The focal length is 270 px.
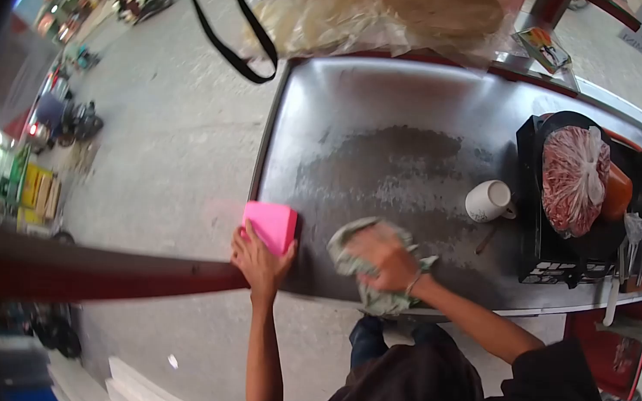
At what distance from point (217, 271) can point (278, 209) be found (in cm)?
19.9

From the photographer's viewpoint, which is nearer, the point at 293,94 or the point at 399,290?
the point at 399,290

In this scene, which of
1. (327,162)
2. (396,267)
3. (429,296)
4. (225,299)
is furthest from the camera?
(225,299)

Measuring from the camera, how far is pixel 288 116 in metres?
0.698

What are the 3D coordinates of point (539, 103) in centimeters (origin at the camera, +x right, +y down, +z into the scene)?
(62.7, -30.6, 55.1)

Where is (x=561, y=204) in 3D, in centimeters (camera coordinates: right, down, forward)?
(41.8, 0.2, 32.6)

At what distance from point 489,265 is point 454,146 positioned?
11.68 inches

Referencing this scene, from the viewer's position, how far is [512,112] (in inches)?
22.55

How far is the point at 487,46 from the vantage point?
305 mm

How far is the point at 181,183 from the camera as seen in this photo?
2.086 meters

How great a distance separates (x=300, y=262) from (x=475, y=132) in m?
0.532

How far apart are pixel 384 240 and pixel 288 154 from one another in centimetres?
31.7

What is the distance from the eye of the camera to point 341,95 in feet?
2.205

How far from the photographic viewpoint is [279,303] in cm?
154.9

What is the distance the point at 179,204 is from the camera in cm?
201.3

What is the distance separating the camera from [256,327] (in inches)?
17.24

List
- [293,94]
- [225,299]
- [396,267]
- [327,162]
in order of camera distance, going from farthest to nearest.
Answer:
[225,299] > [293,94] > [327,162] > [396,267]

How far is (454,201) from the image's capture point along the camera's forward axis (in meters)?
0.548

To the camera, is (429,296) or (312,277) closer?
(429,296)

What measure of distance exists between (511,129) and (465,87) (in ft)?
0.565

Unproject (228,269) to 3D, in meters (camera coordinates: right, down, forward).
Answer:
(-0.190, 0.135, 0.503)

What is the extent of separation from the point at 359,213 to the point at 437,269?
0.709 feet

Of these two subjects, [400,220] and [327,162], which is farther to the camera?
[327,162]
